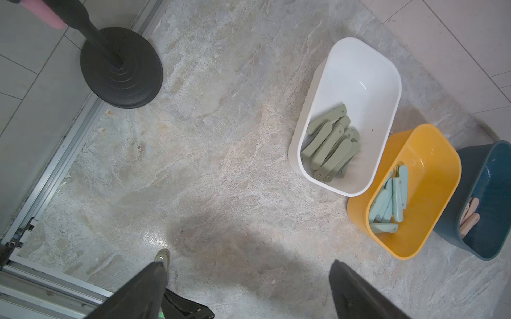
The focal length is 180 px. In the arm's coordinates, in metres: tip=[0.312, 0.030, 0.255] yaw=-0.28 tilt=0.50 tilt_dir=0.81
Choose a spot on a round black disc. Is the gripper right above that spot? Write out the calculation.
Round black disc: at (126, 87)
Spot straight below the gripper: (217, 192)
Gap right in the image ≈ -0.137 m
Gap up in the image ≈ 0.161 m
Image right, in the arm's axes = (cos(yaw), sin(yaw)) = (cos(-0.28), sin(-0.28)) = (0.961, -0.276)
Image up, in the arm's axes = (-sin(yaw), cos(yaw)) = (0.276, 0.961)
Move = gap right × image right + gap up × image up = -0.137 × (0.961, -0.276) + 0.161 × (0.276, 0.961) = (-0.087, 0.193) m
Target = tip + move = (0.312, 0.030) + (-0.087, 0.193) = (0.225, 0.223) m
Length of the move = √((-0.087)² + 0.193²) = 0.212 m
Lined up (within 0.02 m)? 0.212 ≥ 0.02, so no
